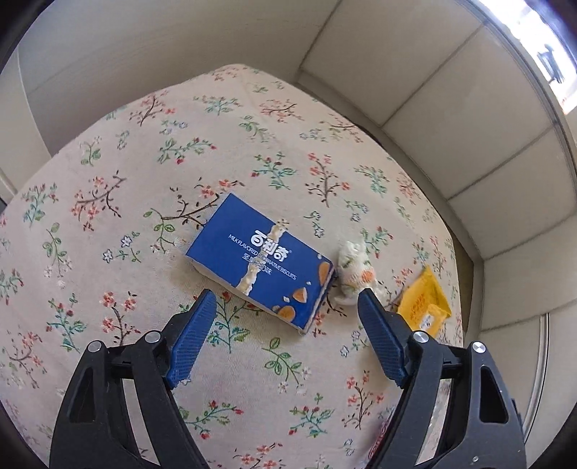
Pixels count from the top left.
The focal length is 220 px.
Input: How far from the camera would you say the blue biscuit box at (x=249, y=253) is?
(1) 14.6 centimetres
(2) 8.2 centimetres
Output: 1
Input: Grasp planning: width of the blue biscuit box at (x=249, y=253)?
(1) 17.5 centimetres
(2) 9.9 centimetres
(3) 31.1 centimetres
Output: 2
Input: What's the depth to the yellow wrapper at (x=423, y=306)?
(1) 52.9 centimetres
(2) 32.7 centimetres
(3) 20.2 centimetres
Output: 3
